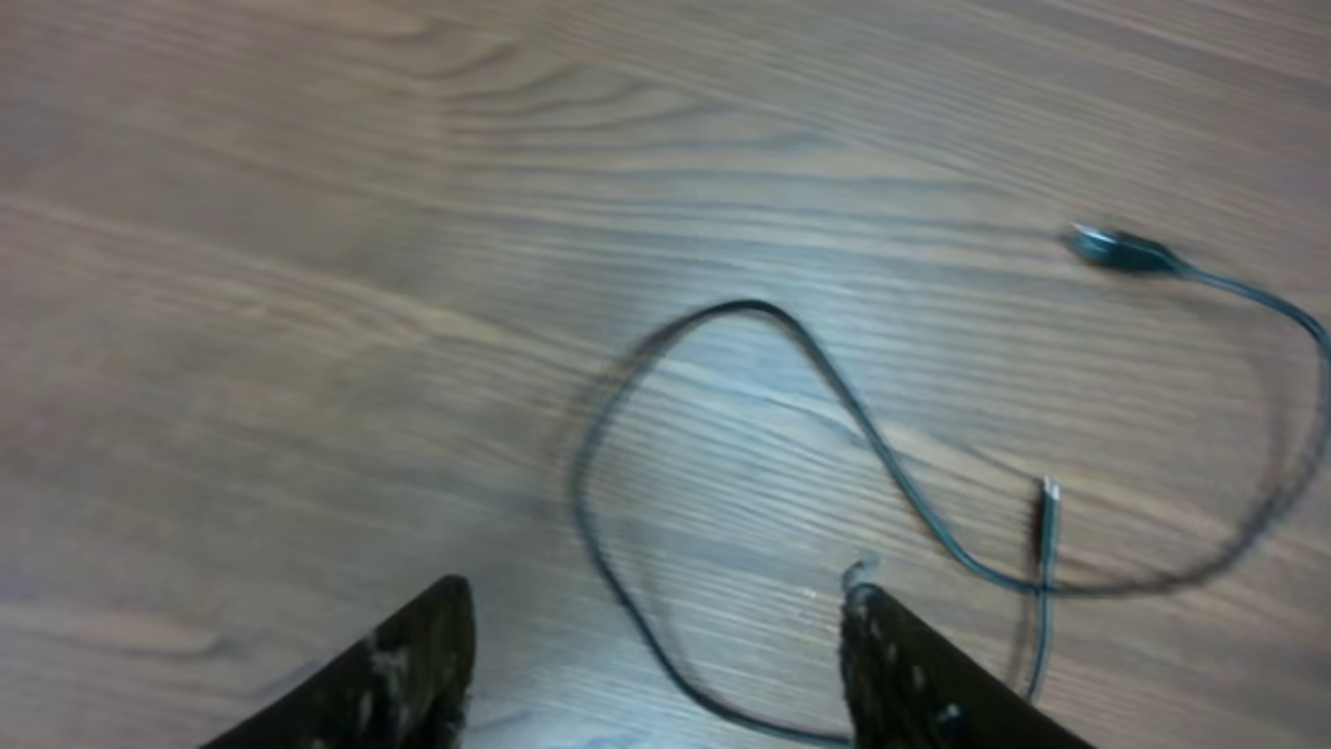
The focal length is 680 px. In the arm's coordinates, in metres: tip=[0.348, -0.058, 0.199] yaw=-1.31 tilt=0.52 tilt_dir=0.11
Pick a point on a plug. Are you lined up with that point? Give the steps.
Plug: pixel (1115, 250)
Going straight down, the gripper lands at: (625, 478)
Error right in the image ~ 0.228 m
Error up in the image ~ 0.107 m
Image right, in the arm's axes = (cos(yaw), sin(yaw)) = (cos(-1.31), sin(-1.31)) = (0.258, -0.966)
Image up, in the arm's axes = (-sin(yaw), cos(yaw)) = (0.966, 0.258)
Move = error right * image right + error up * image up = 0.228 * (0.258, -0.966) + 0.107 * (0.966, 0.258) = (0.162, -0.193) m
Target = tip + move = (0.348, -0.058) + (0.162, -0.193) = (0.510, -0.251) m
Length of the move = sqrt(0.162**2 + (-0.193)**2) = 0.252 m
Lined up (within 0.02 m)? 0.252 >= 0.02, so no
